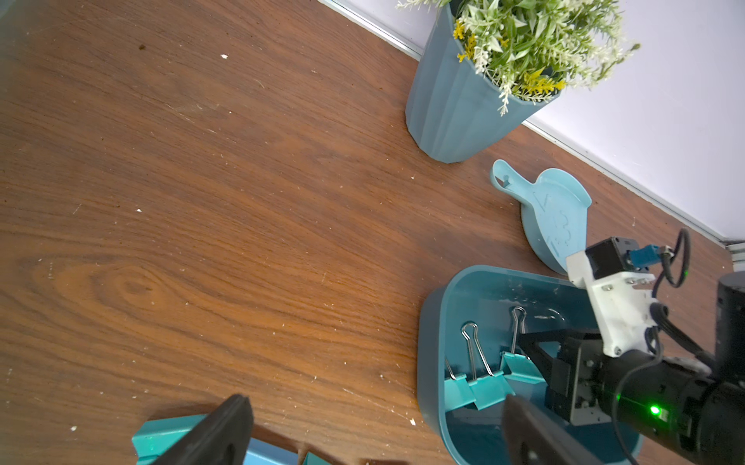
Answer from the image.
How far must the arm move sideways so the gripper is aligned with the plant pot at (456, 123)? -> 8.7 centimeters right
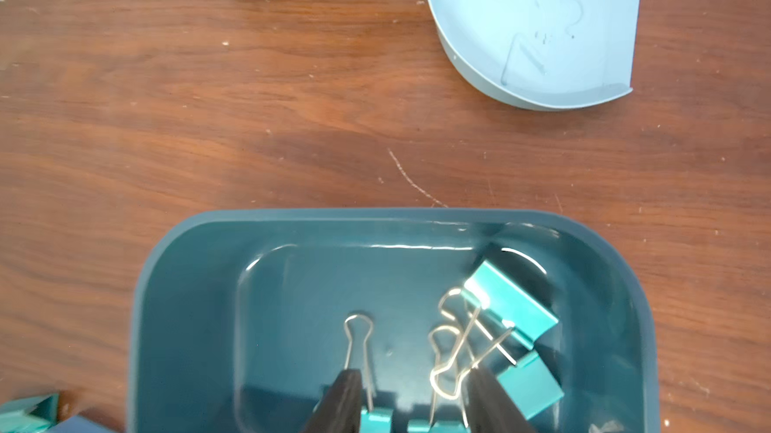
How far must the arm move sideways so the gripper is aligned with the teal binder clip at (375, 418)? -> 1.4 centimeters left
